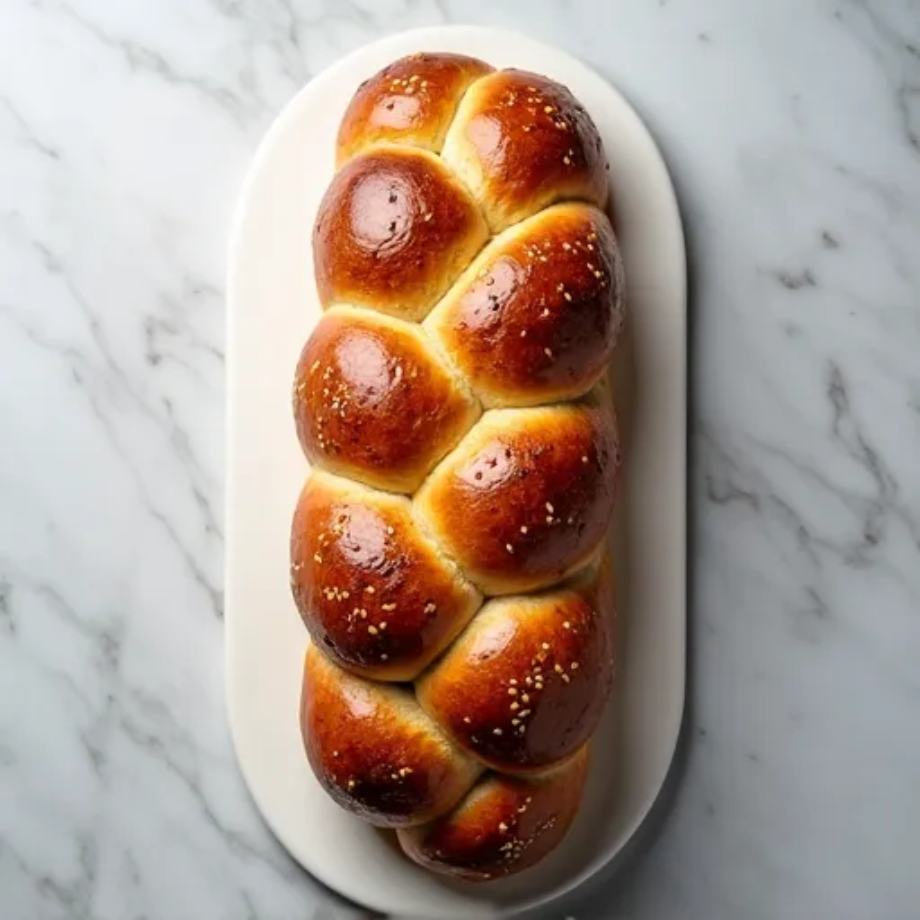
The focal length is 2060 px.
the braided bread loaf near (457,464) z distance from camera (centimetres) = 78.9
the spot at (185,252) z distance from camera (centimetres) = 90.4
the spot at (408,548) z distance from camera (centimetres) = 78.7
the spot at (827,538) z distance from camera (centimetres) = 91.9
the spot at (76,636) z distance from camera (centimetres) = 90.7
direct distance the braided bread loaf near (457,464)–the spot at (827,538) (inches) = 8.3
